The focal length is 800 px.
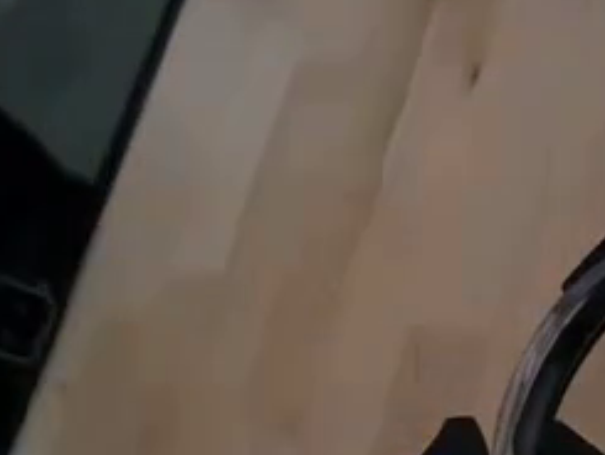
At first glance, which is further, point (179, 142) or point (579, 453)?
point (179, 142)

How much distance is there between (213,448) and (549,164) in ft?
0.715

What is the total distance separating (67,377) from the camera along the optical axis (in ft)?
1.633

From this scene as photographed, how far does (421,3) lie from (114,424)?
0.287 metres

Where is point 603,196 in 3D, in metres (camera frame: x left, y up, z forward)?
(-0.131, 0.014, 0.339)

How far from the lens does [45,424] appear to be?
1.618 ft

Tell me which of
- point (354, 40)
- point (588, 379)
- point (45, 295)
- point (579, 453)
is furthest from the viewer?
point (45, 295)

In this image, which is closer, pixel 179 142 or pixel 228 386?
pixel 228 386

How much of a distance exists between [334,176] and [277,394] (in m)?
0.119

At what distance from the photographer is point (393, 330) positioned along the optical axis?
1.230 feet

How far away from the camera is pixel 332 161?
442mm

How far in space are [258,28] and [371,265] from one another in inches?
7.79

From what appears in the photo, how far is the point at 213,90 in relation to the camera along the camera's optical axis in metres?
0.523

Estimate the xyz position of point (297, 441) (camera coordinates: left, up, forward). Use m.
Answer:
(0.002, -0.102, 0.382)

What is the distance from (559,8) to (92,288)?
1.041ft

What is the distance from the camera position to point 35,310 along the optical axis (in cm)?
53.9

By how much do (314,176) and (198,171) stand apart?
8.8 cm

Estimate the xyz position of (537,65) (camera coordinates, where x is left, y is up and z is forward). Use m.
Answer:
(-0.114, 0.079, 0.388)

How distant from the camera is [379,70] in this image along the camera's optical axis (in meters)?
0.448

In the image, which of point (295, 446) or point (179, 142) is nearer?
point (295, 446)

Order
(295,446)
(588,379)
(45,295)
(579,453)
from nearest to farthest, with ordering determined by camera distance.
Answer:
(579,453) → (588,379) → (295,446) → (45,295)

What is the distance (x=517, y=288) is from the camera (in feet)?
1.135

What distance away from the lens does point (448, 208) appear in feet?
1.263
